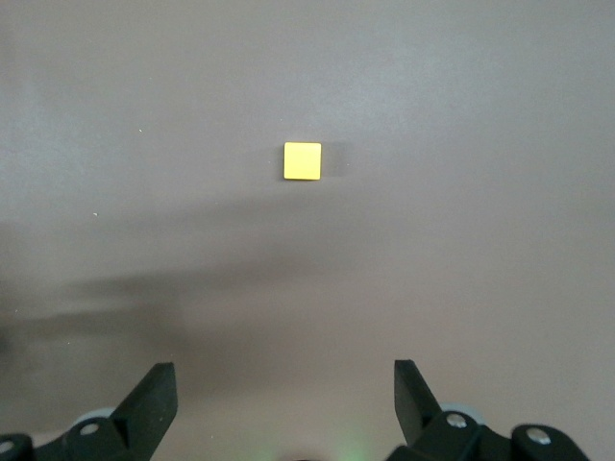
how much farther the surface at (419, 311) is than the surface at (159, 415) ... 47.7 cm.
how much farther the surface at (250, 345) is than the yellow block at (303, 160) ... 11.8 cm.
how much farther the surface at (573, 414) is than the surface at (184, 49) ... 12.5 cm.
